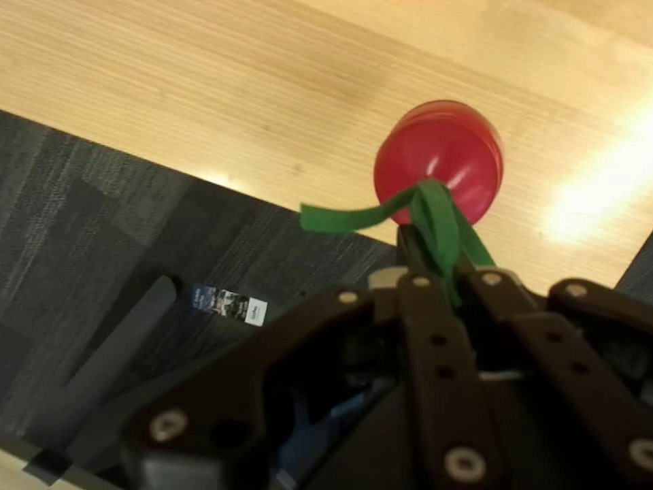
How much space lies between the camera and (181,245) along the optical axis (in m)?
1.378

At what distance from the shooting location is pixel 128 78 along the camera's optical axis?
356mm

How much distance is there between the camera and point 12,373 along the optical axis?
1.672 m

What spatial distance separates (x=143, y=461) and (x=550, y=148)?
1.011 ft

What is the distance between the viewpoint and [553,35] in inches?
11.46

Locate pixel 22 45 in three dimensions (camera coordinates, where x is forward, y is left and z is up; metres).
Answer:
(0.364, 0.211, 0.139)

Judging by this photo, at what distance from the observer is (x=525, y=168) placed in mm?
322

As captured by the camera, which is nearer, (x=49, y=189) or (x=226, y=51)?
(x=226, y=51)

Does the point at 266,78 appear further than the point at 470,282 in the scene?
Yes

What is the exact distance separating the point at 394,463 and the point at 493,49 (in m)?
0.287

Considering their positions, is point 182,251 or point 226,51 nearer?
point 226,51

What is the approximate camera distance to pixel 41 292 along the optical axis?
60.24 inches

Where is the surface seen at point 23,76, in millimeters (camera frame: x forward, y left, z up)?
(373, 216, 120)

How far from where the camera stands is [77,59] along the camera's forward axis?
35.8 cm

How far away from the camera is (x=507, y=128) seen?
31.4 centimetres

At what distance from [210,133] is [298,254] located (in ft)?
3.180

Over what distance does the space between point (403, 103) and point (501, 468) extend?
0.942 feet

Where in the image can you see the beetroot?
(439, 160)
